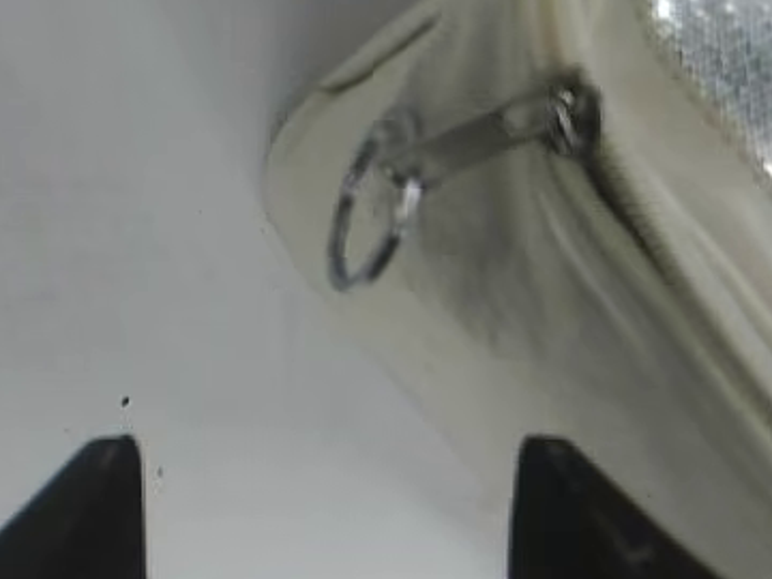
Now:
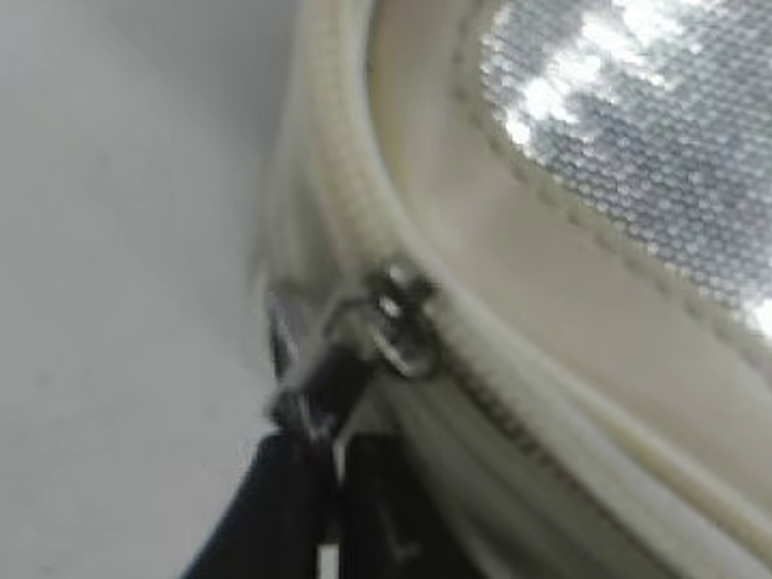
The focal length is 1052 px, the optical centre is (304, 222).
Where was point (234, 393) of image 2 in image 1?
[240, 207]
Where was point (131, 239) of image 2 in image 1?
[182, 56]
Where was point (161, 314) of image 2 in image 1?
[194, 126]
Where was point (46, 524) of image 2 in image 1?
[61, 271]
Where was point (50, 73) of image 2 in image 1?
out of view
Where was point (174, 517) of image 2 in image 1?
[169, 294]
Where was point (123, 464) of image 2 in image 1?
[136, 240]
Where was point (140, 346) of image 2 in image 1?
[171, 148]
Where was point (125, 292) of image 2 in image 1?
[167, 99]
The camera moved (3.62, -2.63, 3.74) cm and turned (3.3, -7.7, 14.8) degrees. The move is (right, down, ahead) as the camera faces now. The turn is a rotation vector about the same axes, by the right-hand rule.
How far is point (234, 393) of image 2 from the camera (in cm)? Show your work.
In image 1: (240, 207)
Lens distortion: small
With the camera's turn undone = (240, 207) rotated by (-3.3, 7.7, -14.8) degrees = (386, 266)
Parallax in x = 386 - 234 = 152 px
Pixels from centre = 386 - 304 = 82 px
Depth = (focal length × move right - pixels from centre × move ahead) / parallax = (1052 × 3.62 - 82 × 3.74) / 152 = (3808.24 - 306.68) / 152 = 3501.56 / 152 = 23.0 cm
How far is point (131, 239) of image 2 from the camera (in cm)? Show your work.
In image 1: (182, 56)
Lens distortion: small
With the camera's turn undone = (182, 56) rotated by (-3.3, 7.7, -14.8) degrees = (293, 136)
Parallax in x = 293 - 131 = 162 px
Pixels from centre = 293 - 304 = -11 px
Depth = (focal length × move right - pixels from centre × move ahead) / parallax = (1052 × 3.62 - (-11) × 3.74) / 162 = (3808.24 - (-41.14)) / 162 = 3849.38 / 162 = 23.8 cm
